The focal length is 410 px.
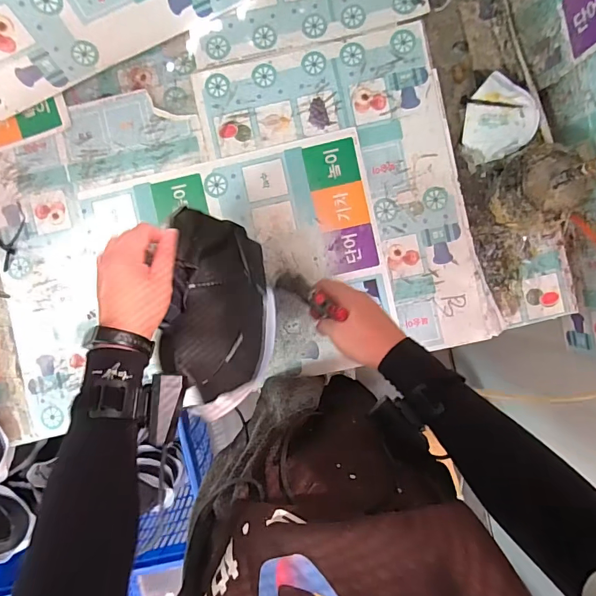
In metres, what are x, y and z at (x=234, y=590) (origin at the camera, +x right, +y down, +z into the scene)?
(-0.049, 0.224, 0.316)

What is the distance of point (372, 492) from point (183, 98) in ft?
2.158

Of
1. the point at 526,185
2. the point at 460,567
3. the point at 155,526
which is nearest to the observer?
the point at 460,567

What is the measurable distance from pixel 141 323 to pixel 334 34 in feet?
1.880

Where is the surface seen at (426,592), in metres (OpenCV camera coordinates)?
(0.071, 0.164, 0.231)

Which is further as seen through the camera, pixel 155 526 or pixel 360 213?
pixel 155 526

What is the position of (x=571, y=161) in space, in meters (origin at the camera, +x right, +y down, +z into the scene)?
(0.365, -0.182, 0.558)

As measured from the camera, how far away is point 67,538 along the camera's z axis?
33.9 centimetres

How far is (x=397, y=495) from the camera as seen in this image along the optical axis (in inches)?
16.18

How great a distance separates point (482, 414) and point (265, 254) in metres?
0.409

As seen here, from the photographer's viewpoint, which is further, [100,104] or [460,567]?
[100,104]

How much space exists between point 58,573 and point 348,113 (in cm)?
69.0

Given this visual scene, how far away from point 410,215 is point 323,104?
0.234 meters

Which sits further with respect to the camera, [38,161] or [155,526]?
[155,526]

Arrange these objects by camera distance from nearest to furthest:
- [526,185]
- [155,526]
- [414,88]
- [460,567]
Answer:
[460,567], [526,185], [414,88], [155,526]

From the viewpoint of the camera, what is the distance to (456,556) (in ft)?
0.774

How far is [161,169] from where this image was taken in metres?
0.696

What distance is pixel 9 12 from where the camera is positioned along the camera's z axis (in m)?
0.573

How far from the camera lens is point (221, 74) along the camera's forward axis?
0.685 metres

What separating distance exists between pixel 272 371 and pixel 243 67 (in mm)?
509

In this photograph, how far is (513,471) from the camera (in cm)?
41.6

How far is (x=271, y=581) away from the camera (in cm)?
29.7

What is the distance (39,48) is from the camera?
62.4cm
